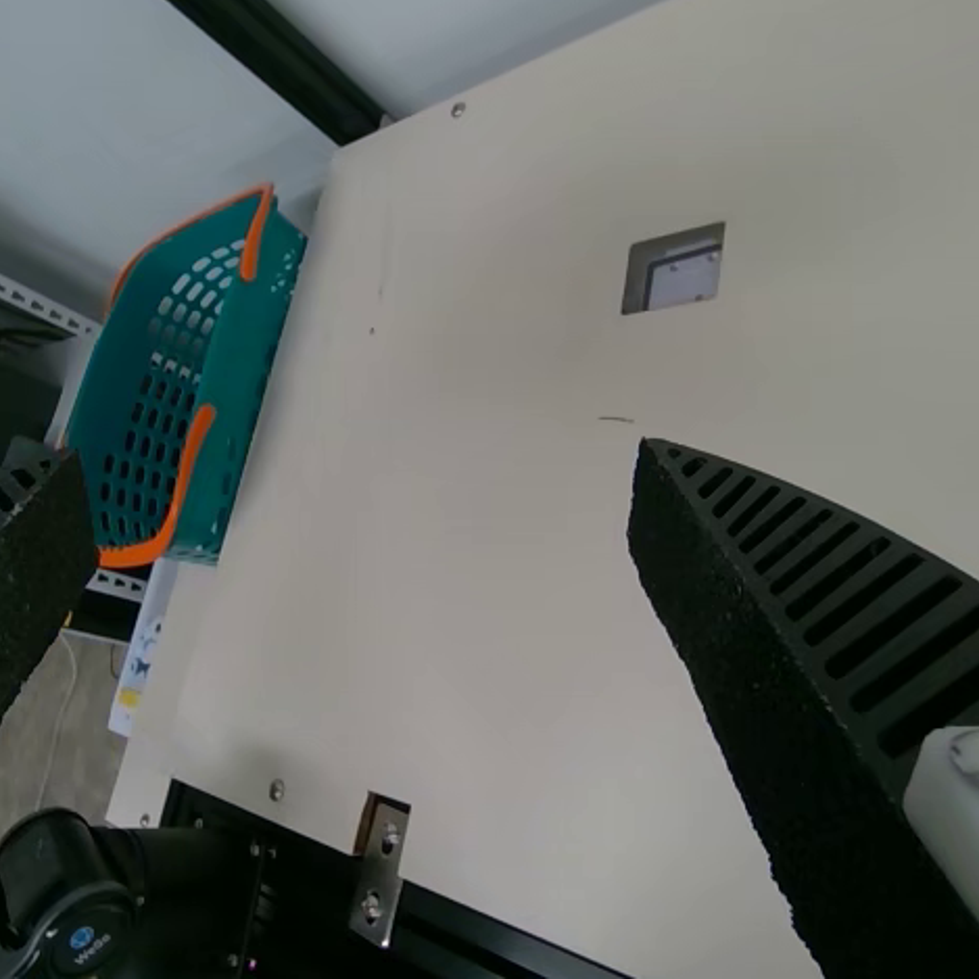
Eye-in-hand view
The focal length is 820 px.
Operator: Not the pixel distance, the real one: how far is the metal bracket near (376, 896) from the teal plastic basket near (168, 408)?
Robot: around 61.5 cm
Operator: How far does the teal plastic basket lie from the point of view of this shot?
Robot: around 94.0 cm
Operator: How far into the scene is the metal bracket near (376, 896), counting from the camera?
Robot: around 49.2 cm
